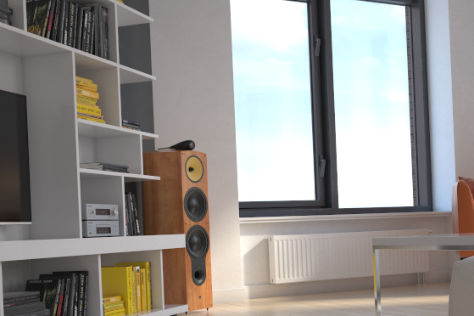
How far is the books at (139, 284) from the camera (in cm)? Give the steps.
Edges: (137, 262), (137, 311)
Real span ≈ 28.4 cm
Span in pixels = 311 - 262 = 49 px
Focal length ≈ 750 px
Distance from the camera = focal length × real span / span in pixels = 750 × 28.4 / 49 = 434.7 cm
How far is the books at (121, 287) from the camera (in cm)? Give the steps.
Edges: (126, 266), (126, 313)
Real span ≈ 26.0 cm
Span in pixels = 313 - 266 = 47 px
Distance from the camera = focal length × real span / span in pixels = 750 × 26.0 / 47 = 414.9 cm
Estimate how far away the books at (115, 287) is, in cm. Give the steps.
Edges: (126, 266), (126, 313)
Real span ≈ 26.0 cm
Span in pixels = 313 - 266 = 47 px
Distance from the camera = focal length × real span / span in pixels = 750 × 26.0 / 47 = 414.9 cm
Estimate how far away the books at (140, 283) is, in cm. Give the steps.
Edges: (137, 262), (137, 311)
Real span ≈ 28.1 cm
Span in pixels = 311 - 262 = 49 px
Distance from the camera = focal length × real span / span in pixels = 750 × 28.1 / 49 = 430.1 cm
